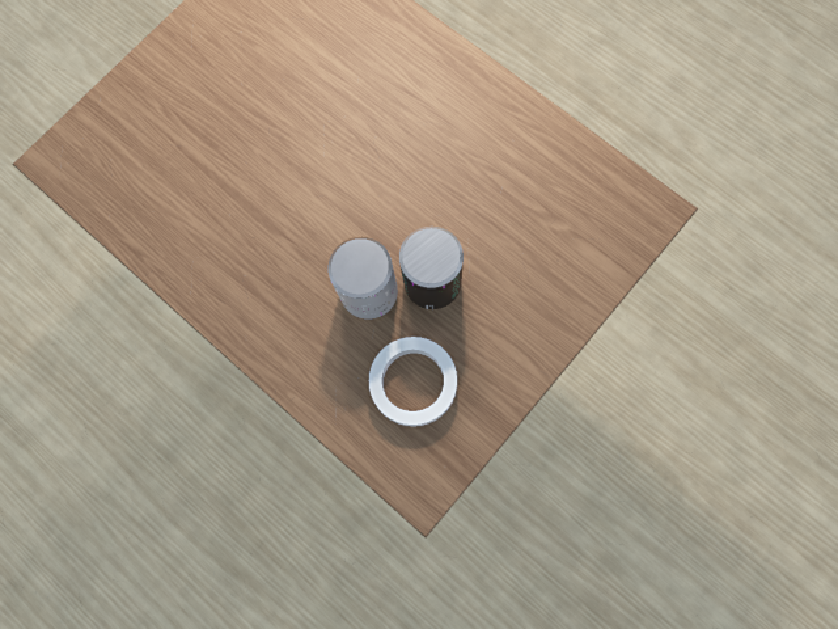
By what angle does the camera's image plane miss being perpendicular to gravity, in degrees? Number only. 14
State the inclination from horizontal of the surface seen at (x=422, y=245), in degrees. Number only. 0
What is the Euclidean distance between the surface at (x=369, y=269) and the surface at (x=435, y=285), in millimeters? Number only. 77
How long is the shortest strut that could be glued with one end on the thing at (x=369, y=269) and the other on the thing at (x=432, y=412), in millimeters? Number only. 41
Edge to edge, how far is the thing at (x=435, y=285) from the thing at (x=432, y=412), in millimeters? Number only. 42
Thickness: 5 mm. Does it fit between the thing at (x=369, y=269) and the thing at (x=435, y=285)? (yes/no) Yes
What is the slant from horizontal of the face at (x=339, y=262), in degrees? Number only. 1
